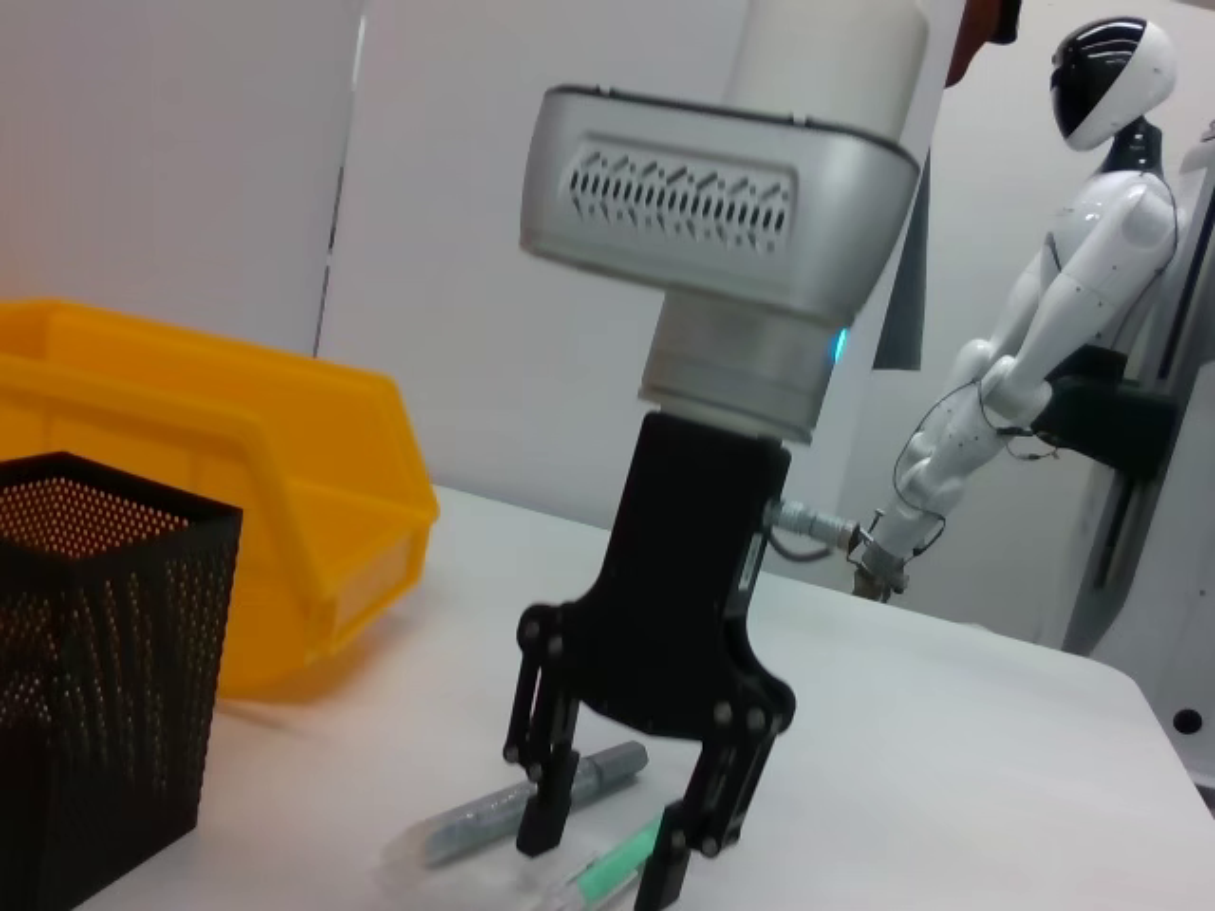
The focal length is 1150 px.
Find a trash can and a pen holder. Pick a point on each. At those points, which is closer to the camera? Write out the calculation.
Trash can: pixel (228, 446), depth ≈ 43.2 cm
Pen holder: pixel (95, 665), depth ≈ 30.9 cm
Depths: 30.9 < 43.2
Answer: pen holder
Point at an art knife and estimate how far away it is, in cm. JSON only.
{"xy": [612, 873], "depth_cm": 37.9}
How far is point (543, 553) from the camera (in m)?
0.741
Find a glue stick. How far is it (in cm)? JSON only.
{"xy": [479, 824], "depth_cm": 39.6}
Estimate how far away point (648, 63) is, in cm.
78.9
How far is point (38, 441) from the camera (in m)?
0.448
